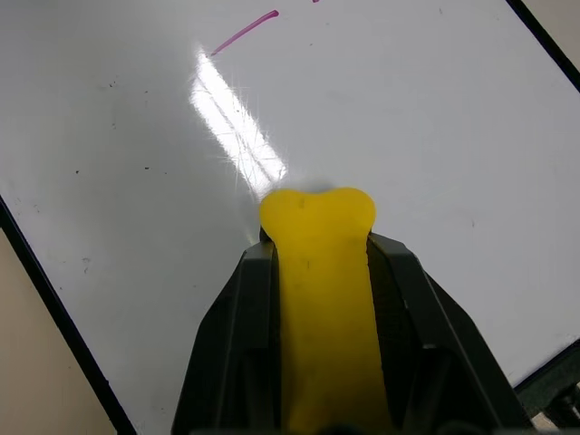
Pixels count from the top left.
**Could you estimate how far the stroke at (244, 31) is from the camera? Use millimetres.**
126 millimetres

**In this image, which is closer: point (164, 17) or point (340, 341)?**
point (340, 341)

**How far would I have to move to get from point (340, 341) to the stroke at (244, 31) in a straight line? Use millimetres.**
108 millimetres

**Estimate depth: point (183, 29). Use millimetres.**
125 millimetres

